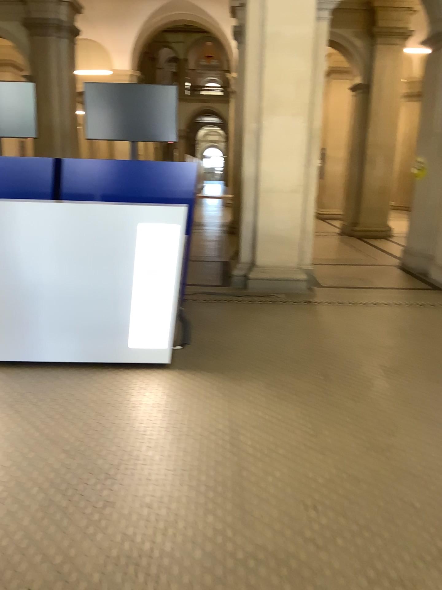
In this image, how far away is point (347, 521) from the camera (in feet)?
6.70

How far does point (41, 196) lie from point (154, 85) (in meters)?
1.58

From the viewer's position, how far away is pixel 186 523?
6.57ft

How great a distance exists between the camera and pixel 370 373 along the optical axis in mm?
3547

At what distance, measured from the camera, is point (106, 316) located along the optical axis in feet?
11.3

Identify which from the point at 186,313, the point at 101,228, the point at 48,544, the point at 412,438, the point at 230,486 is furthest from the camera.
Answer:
the point at 186,313

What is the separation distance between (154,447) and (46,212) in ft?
5.58

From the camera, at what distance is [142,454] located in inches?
97.4

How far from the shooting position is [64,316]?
3424 millimetres

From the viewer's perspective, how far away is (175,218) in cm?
328

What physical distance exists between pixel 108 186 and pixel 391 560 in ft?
12.9

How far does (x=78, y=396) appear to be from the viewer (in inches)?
121

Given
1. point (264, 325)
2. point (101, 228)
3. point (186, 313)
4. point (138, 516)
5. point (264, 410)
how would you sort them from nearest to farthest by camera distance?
1. point (138, 516)
2. point (264, 410)
3. point (101, 228)
4. point (264, 325)
5. point (186, 313)

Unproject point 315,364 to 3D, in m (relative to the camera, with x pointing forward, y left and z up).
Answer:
(3.68, -0.70, -0.53)

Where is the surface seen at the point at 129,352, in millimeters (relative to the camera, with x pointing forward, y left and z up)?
(3514, 666, -425)

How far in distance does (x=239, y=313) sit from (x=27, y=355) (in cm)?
208

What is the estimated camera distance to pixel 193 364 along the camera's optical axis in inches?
143

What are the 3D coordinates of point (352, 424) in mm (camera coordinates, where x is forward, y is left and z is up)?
(2820, -749, -751)

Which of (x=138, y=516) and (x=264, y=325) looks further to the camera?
(x=264, y=325)

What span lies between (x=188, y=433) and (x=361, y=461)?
911 mm

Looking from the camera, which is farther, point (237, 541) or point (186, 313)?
point (186, 313)

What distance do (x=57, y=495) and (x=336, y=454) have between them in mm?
1359

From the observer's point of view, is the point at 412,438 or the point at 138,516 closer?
the point at 138,516
